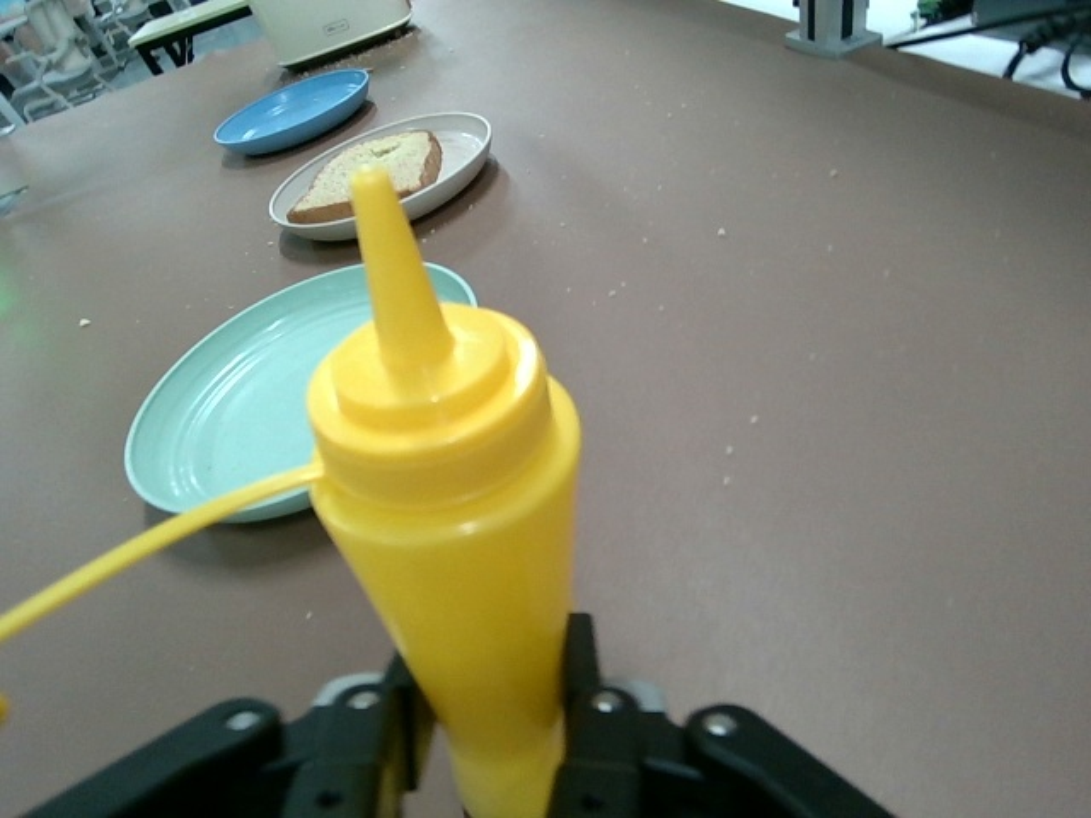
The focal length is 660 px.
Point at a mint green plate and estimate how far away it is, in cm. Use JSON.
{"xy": [222, 425], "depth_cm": 37.1}
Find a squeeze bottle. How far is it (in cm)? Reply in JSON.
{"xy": [445, 426], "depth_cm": 7.8}
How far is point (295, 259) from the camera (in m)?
0.522
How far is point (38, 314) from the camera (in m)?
0.579
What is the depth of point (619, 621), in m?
0.228
